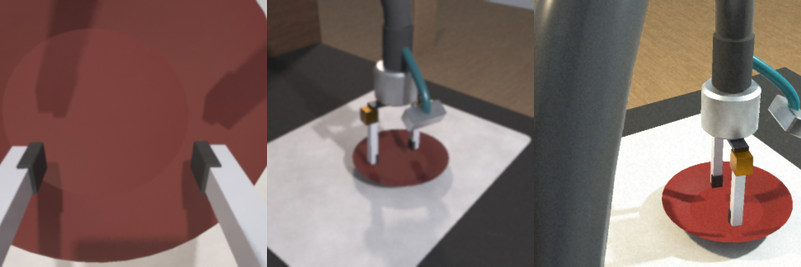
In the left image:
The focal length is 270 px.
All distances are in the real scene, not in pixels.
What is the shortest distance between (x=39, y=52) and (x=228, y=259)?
0.654 feet

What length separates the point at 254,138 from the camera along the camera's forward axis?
134 mm

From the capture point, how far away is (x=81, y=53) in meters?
0.12

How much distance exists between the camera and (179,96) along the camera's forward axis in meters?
0.14

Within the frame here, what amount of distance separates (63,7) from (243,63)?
0.08 metres

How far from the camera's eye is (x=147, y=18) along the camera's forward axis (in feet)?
0.37

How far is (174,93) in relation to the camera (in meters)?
0.14

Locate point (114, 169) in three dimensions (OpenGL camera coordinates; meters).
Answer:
(-0.011, -0.021, -0.156)

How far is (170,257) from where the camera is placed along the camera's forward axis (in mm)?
204

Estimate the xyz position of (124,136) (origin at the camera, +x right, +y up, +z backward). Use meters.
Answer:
(-0.005, -0.001, -0.146)

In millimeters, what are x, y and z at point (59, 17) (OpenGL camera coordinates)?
(-32, 50, -112)

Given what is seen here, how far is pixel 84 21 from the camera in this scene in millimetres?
115

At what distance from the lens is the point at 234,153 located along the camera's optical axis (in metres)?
0.14

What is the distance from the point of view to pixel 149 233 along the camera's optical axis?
0.17 m
